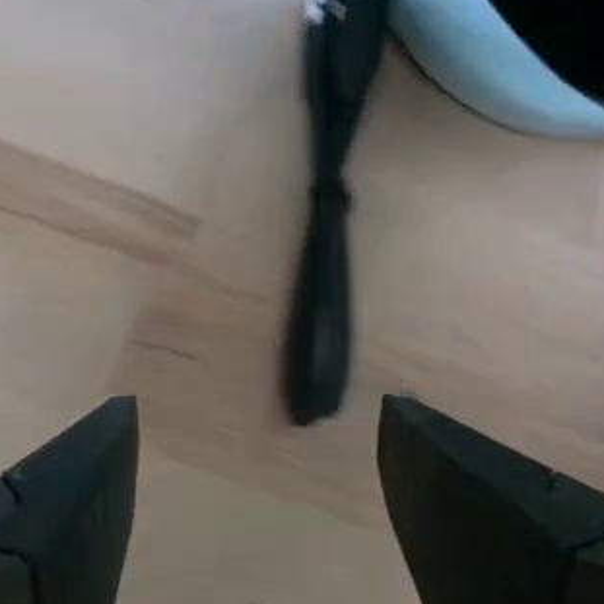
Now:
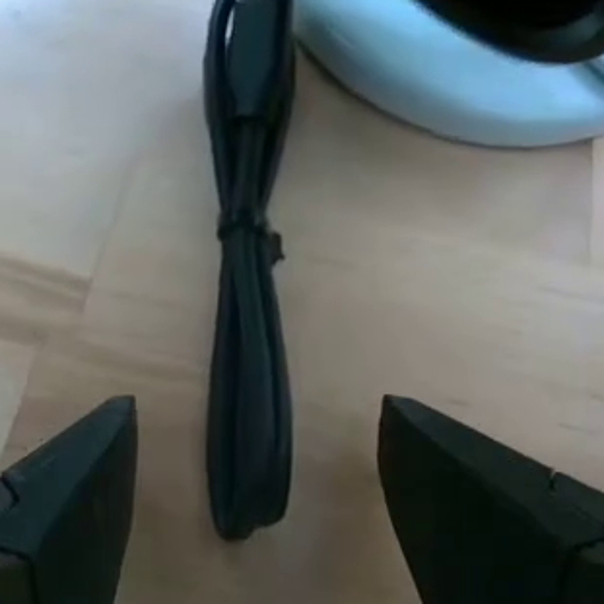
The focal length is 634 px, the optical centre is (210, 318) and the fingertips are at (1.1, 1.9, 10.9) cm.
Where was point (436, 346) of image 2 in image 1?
[464, 298]
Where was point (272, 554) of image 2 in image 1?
[330, 437]
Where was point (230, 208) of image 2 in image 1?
[324, 177]
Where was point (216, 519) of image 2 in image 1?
[288, 412]
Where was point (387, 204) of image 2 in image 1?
[440, 174]
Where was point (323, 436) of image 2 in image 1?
[371, 356]
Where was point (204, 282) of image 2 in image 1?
[288, 227]
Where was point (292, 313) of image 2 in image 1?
[357, 259]
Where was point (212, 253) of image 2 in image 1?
[297, 204]
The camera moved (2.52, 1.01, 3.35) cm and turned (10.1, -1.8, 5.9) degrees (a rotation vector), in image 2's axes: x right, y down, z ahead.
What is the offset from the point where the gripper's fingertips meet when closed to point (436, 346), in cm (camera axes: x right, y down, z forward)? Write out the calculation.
In image 1: (464, 298)
Lens distortion: small
Corrected for the turn = (464, 298) rotated by (-10.1, 1.8, -5.9) degrees = (491, 383)
Parallax in x = 491 − 436 = 55 px
Pixels from centre = 491 − 210 = 281 px
Depth = (focal length × move right − pixels from centre × move ahead) ÷ parallax = (634 × 2.52 − 281 × 3.35) ÷ 55 = (1597.68 − 941.35) ÷ 55 = 656.33 ÷ 55 = 11.9 cm
Right of the camera = (x − centre x) × depth ÷ focal length = (436 − 210) × 11.9 ÷ 634 = 4.2 cm
Down from the camera = (y − centre y) × depth ÷ focal length = (346 − 318) × 11.9 ÷ 634 = 0.5 cm
From the fingertips = (right, down, depth) − fingertips = (4.2, 0.5, 11.9) − (1.1, 1.9, 10.9) = (3.1, -1.4, 1.0) cm
Between the fingers? maybe
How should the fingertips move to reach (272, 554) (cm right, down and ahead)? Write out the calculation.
In image 1: (330, 437)
Lens distortion: small
Corrected for the turn = (330, 437) rotated by (-10.1, 1.8, -5.9) degrees = (375, 544)
Parallax in x = 375 − 272 = 103 px
Pixels from centre = 375 − 210 = 165 px
Depth = (focal length × move right − pixels from centre × move ahead) ÷ parallax = (634 × 2.52 − 165 × 3.35) ÷ 103 = (1597.68 − 552.75) ÷ 103 = 1044.93 ÷ 103 = 10.1 cm
Right of the camera = (x − centre x) × depth ÷ focal length = (272 − 210) × 10.1 ÷ 634 = 1.0 cm
Down from the camera = (y − centre y) × depth ÷ focal length = (554 − 318) × 10.1 ÷ 634 = 3.8 cm
From the fingertips = (right, down, depth) − fingertips = (1.0, 3.8, 10.1) − (1.1, 1.9, 10.9) = (-0.1, 1.9, -0.8) cm
Between the fingers? maybe
